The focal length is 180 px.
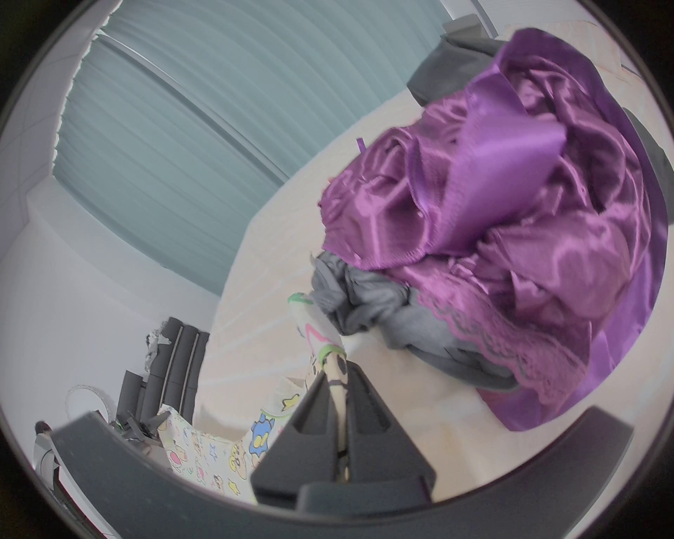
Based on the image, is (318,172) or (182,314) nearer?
(318,172)

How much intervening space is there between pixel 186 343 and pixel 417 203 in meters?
2.126

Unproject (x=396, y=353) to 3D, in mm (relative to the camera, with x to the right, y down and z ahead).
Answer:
(50, 69, 137)

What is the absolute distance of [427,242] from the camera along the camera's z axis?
9.6cm

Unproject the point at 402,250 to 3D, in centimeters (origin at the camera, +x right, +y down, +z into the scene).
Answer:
(4.1, -1.2, 11.0)

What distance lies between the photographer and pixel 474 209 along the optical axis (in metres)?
0.060

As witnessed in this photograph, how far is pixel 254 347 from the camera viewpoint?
28.6cm

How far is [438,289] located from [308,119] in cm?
129.3

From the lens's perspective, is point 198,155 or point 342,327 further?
point 198,155

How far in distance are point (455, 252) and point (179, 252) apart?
7.016 ft

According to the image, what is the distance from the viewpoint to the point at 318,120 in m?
0.948

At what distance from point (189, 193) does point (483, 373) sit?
1.767m

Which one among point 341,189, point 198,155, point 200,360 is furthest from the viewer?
point 200,360

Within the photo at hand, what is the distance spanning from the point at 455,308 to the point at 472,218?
4.0 cm

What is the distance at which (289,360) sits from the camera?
215 millimetres

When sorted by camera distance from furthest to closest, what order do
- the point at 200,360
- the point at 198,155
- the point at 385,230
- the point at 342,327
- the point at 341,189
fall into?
the point at 200,360 → the point at 198,155 → the point at 341,189 → the point at 342,327 → the point at 385,230

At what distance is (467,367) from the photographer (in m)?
0.084

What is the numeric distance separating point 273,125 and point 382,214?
1.263 metres

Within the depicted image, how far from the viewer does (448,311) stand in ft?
0.247

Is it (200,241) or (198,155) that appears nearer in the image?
(198,155)

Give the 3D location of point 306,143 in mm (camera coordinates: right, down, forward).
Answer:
(-193, -828, 1038)

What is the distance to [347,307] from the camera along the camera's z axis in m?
0.140

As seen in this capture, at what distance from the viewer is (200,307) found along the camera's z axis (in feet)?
5.595
